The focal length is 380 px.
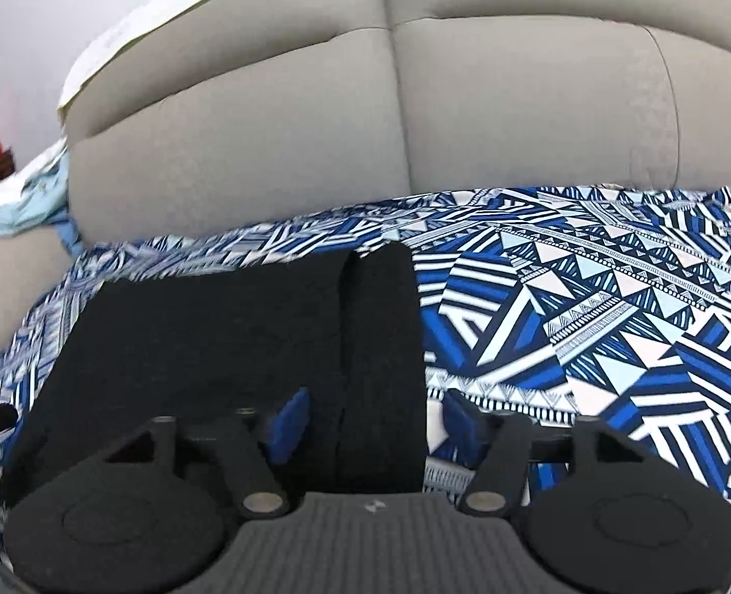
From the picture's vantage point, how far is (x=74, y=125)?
1.870 ft

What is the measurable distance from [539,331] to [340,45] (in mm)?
431

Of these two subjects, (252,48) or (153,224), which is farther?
(153,224)

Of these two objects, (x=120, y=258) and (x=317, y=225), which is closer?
(x=317, y=225)

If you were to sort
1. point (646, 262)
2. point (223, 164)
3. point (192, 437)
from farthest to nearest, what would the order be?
point (223, 164)
point (646, 262)
point (192, 437)

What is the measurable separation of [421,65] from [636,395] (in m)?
0.431

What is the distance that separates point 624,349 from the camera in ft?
0.588

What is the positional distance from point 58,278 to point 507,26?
2.674 ft

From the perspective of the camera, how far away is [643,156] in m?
0.361

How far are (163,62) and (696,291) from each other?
28.75 inches

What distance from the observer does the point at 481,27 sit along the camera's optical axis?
0.373 metres

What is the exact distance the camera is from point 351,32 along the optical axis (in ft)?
1.365

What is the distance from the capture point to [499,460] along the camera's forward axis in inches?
2.73

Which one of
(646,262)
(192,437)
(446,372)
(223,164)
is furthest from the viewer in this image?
(223,164)

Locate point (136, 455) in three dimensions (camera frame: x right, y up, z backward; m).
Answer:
(-0.055, -0.037, -0.073)

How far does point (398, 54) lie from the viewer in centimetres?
41.8

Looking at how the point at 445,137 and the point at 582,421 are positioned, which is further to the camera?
the point at 445,137

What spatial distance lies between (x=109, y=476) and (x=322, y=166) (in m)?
0.464

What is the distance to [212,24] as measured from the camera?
42.8 cm

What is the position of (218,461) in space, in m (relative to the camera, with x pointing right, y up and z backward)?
(-0.031, -0.034, -0.071)

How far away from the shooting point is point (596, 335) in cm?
19.3

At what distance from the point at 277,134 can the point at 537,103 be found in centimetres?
33.2

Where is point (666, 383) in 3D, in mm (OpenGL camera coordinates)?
(159, -45, -152)
